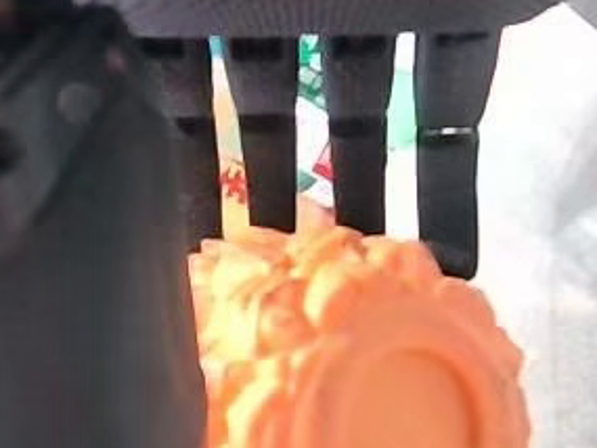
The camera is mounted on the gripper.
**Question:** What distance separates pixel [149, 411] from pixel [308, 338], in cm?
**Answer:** 4.0

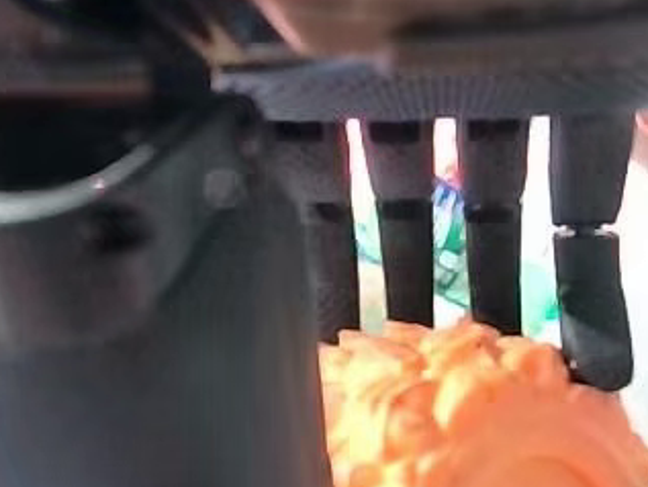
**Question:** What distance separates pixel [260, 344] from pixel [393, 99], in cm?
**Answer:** 3.6

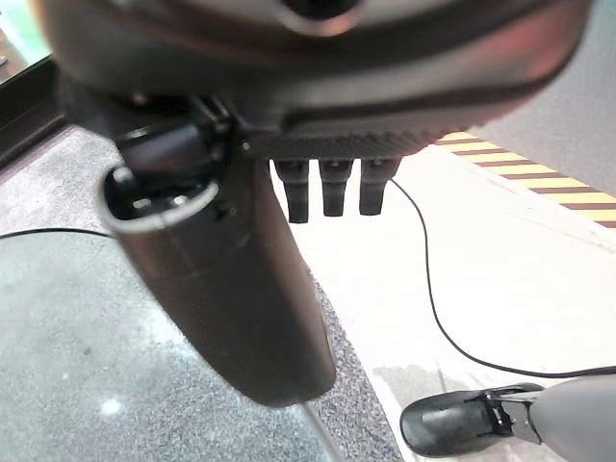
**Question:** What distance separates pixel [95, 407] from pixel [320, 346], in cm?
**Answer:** 56.4

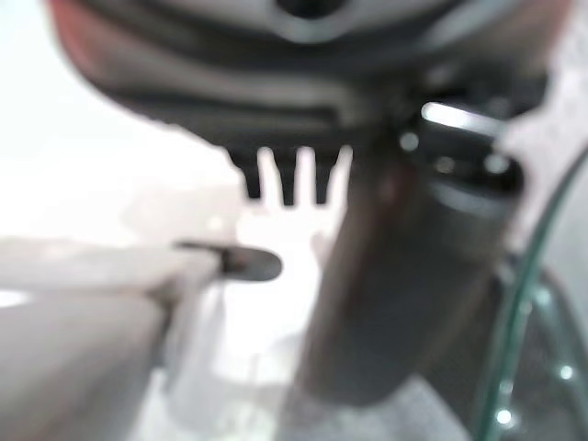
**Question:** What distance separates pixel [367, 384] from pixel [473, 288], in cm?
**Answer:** 5.1

